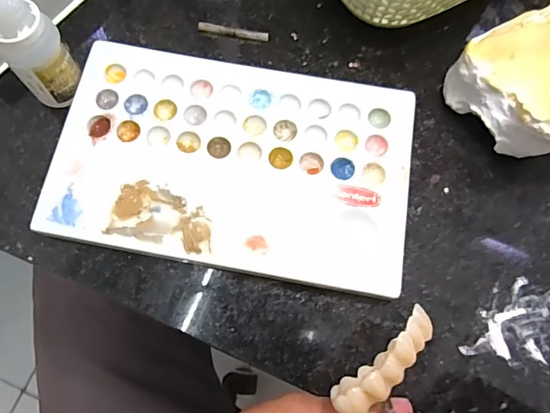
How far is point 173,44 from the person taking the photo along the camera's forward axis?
21.1 cm

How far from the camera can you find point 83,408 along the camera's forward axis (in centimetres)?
32.9

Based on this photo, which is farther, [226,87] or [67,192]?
[226,87]

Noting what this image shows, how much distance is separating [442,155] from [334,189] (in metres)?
0.059

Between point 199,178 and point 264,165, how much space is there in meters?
0.029

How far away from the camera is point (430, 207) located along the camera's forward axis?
200 millimetres

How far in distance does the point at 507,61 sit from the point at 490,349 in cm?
12.2

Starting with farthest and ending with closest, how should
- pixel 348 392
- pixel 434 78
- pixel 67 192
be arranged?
1. pixel 434 78
2. pixel 67 192
3. pixel 348 392

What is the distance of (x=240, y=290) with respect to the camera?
0.183 m

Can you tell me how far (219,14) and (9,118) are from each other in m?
0.115

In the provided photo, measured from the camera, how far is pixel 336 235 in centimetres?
18.3

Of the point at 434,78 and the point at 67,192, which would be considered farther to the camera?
the point at 434,78

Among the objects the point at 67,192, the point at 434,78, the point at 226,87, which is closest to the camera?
the point at 67,192

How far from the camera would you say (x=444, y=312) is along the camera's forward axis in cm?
18.9

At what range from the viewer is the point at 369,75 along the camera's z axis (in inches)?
8.46

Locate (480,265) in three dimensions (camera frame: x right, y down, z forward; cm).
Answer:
(8.9, 2.5, 19.4)

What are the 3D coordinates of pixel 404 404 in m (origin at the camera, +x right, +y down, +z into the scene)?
(0.049, 0.075, 0.171)

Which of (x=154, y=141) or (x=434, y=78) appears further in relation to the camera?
(x=434, y=78)

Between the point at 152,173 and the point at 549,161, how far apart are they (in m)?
0.184

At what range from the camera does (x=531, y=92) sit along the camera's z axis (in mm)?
186

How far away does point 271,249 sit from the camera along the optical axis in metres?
0.178

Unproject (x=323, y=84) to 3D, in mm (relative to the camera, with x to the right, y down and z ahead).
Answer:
(22, -57, 199)

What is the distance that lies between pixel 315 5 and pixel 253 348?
0.171m
